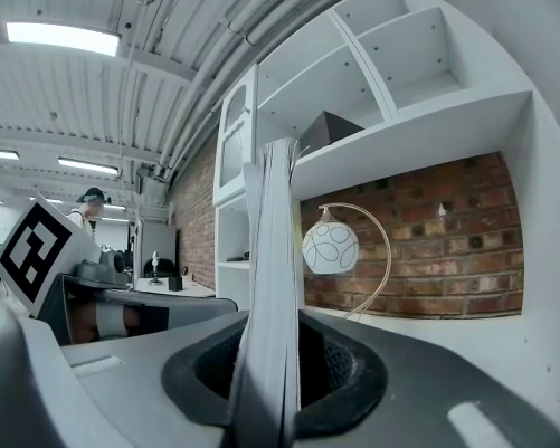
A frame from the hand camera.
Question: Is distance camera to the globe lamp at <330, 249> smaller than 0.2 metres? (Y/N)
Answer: N

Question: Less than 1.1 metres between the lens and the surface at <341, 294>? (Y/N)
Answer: Y

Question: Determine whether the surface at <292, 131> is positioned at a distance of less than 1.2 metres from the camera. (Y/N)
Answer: Y

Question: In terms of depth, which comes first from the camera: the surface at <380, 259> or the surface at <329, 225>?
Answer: surface at <329, 225>

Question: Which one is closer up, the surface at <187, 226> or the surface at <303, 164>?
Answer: surface at <303, 164>

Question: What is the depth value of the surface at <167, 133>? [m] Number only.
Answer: 2.234

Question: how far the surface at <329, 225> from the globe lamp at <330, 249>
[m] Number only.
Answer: 0.057

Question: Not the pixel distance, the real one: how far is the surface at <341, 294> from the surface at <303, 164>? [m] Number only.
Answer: 0.486

